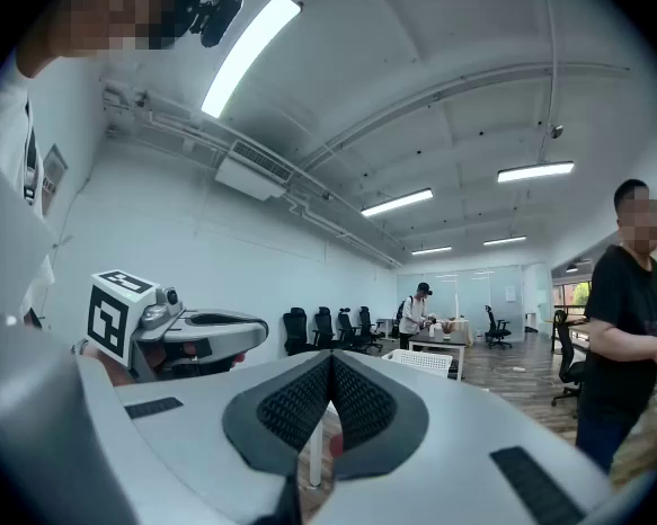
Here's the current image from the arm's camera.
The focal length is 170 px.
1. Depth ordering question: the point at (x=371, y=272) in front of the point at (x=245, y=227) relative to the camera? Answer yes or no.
No
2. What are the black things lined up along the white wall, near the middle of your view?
They are office chairs.
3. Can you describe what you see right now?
I see a white-walled office with a wooden floor, black office chairs, a table and a few people, with dark gripper fingers in front of me and a device with a black and white marker block on the left.
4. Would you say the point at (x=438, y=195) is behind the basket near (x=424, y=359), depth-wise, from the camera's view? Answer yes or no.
Yes
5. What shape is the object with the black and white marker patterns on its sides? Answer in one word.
Cube
